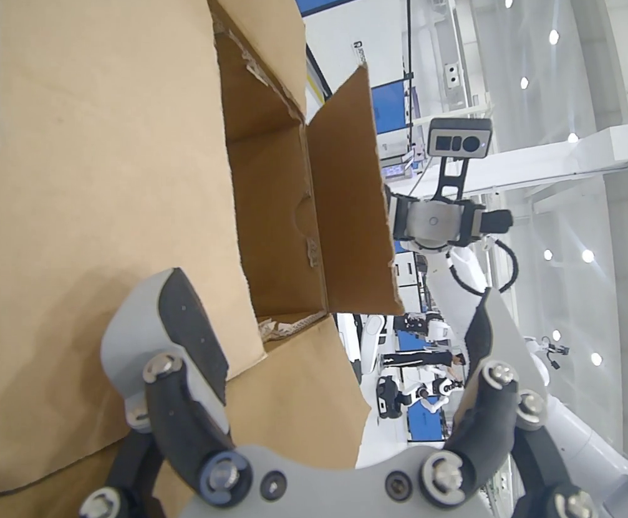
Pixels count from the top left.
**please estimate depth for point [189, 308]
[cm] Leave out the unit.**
10.4

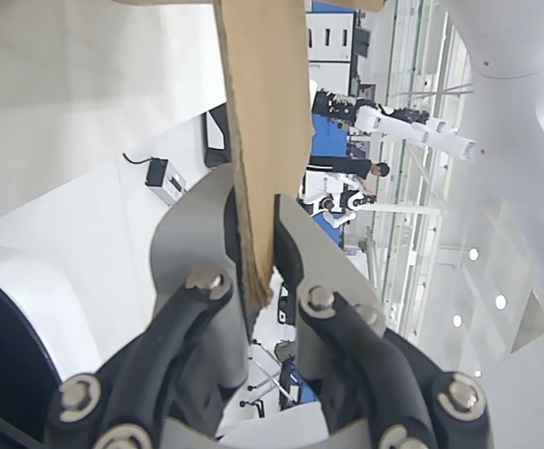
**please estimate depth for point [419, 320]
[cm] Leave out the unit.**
706.5

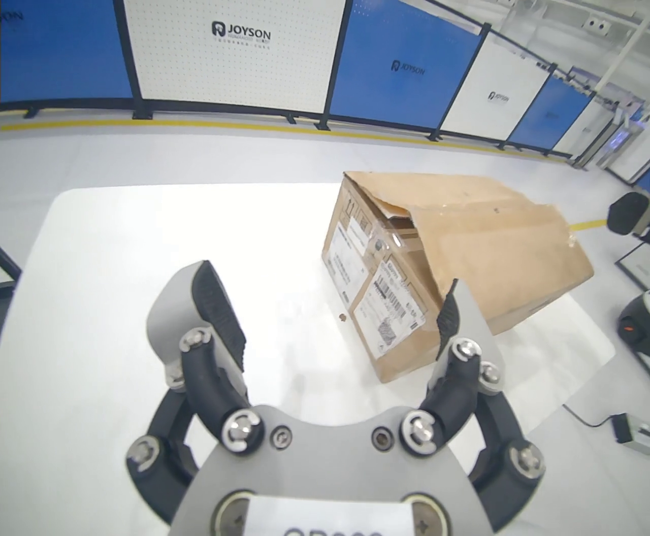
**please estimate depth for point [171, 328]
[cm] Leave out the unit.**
8.1

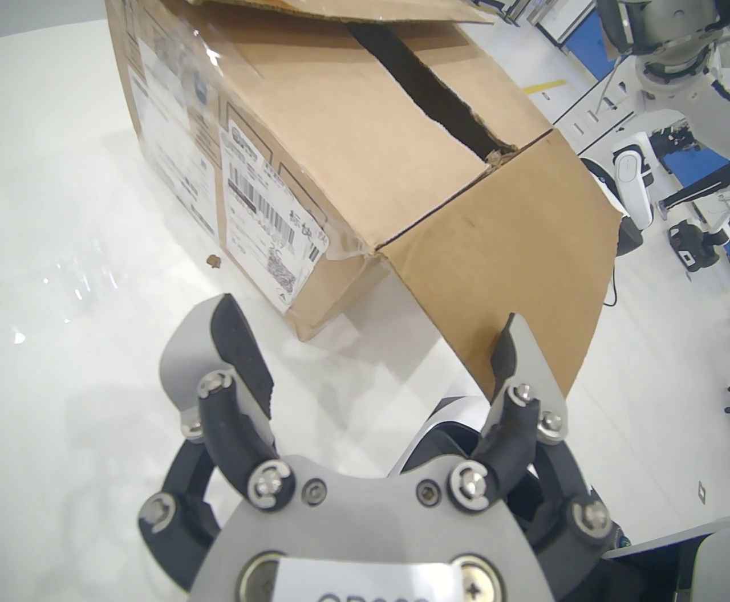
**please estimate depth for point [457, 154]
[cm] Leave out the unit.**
15.3

